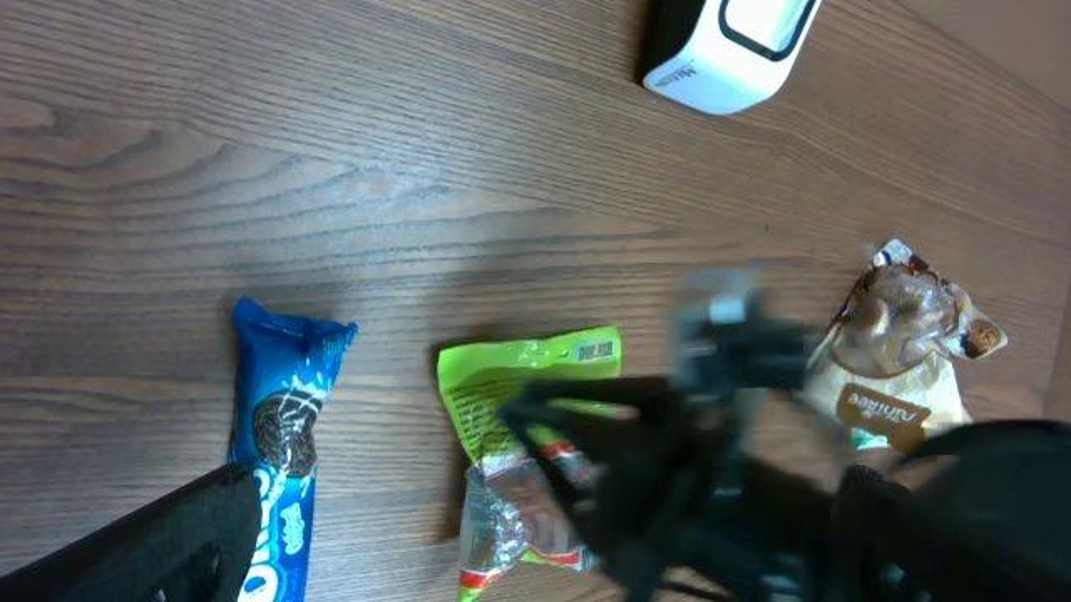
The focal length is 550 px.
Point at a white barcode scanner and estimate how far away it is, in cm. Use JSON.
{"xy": [737, 52], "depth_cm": 34.7}
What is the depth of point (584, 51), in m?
0.366
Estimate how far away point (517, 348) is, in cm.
36.6
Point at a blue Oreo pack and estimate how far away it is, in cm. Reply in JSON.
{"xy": [276, 452], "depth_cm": 26.4}
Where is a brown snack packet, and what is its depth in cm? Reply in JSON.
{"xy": [896, 368], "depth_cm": 47.6}
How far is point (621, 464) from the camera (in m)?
0.217
